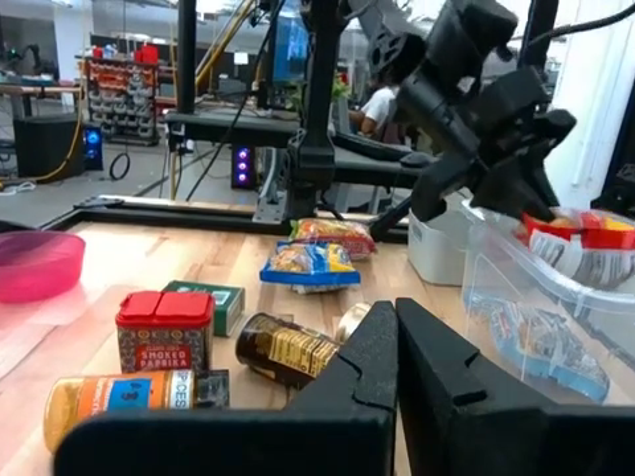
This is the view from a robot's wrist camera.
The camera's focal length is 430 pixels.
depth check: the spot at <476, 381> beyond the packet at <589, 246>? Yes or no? no
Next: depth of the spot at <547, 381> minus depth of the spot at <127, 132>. about -4095 mm
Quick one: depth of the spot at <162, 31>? about 4056 mm
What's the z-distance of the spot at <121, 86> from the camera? about 4231 mm
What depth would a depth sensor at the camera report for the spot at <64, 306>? about 486 mm
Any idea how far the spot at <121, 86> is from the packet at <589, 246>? about 4659 mm
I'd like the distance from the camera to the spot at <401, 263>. about 679 mm
